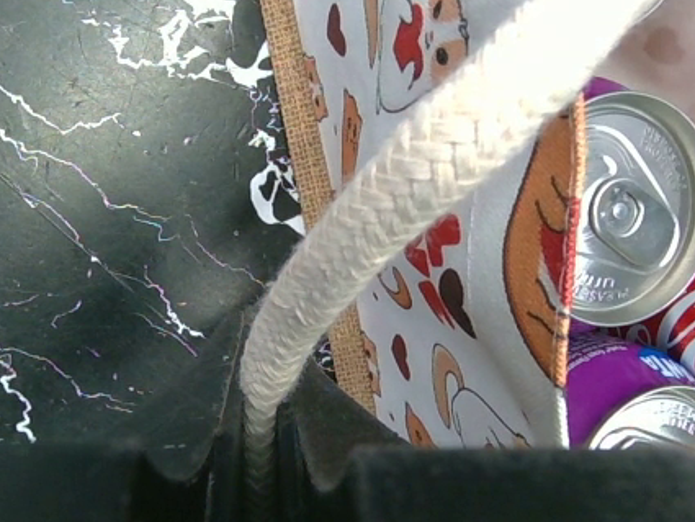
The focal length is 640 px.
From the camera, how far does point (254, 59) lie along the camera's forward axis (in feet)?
0.76

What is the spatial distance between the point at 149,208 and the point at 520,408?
0.15 metres

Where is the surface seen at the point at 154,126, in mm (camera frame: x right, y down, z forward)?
(-69, -48, 223)

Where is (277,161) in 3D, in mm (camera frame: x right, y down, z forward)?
(-27, -38, 240)

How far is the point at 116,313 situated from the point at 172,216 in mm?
41

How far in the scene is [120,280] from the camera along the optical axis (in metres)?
0.23

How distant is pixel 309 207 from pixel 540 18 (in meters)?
0.17

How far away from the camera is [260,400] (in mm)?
96

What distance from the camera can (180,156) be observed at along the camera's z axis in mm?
228

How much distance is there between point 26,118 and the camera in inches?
8.17

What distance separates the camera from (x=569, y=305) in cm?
10.6

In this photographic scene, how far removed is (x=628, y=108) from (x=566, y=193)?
0.203ft

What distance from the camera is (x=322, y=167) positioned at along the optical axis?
0.786 feet

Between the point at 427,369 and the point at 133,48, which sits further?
the point at 133,48

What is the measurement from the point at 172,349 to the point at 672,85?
211 millimetres

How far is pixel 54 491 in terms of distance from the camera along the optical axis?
0.112 feet

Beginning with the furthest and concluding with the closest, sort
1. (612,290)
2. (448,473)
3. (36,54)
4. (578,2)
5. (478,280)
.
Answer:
(36,54) > (612,290) > (478,280) > (578,2) > (448,473)

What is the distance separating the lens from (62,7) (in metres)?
0.21

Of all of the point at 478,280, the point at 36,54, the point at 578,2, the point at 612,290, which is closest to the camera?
the point at 578,2

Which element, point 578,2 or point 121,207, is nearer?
point 578,2

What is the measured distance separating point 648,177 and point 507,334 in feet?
0.20

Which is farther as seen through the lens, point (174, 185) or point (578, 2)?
point (174, 185)

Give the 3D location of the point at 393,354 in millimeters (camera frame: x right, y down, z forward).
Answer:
(14, 29, 202)
